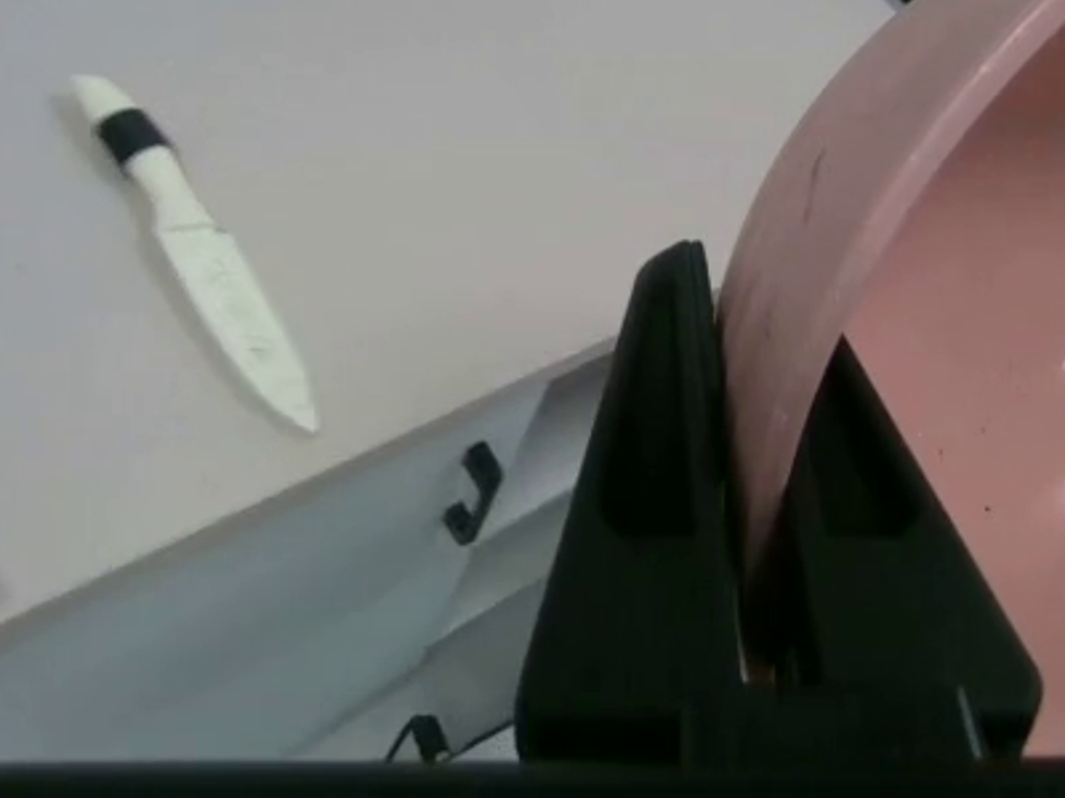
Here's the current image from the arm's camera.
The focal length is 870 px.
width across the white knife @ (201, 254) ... 28 mm
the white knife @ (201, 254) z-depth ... 369 mm
